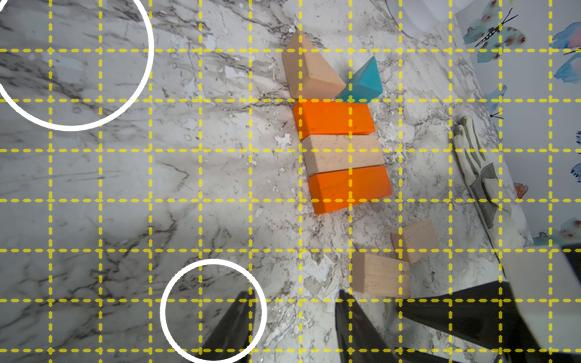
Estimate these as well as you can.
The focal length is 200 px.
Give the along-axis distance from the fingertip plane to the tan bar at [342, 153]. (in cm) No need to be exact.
around 11 centimetres
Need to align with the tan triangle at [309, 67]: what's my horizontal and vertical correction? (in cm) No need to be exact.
right by 1 centimetre, up by 9 centimetres
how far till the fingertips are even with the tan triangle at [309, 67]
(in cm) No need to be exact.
around 11 centimetres
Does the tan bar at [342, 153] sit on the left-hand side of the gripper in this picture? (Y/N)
N
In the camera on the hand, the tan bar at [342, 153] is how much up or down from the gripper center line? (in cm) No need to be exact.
up by 3 centimetres
